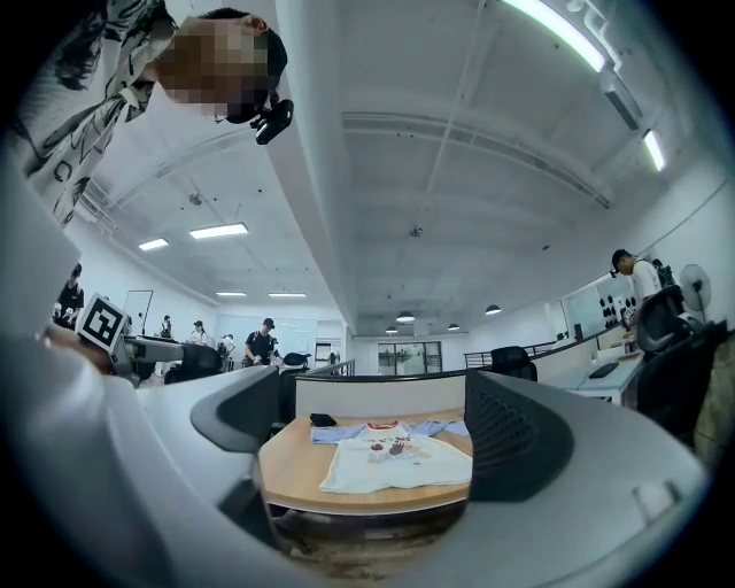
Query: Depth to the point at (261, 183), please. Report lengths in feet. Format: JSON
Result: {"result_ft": 7.7}
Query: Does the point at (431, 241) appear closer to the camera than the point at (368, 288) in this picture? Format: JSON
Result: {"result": true}
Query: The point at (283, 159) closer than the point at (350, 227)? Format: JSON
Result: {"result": true}
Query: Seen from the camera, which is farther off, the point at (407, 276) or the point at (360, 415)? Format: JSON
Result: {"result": "point at (407, 276)"}
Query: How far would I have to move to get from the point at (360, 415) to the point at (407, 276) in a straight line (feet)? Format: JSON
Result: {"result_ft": 14.7}
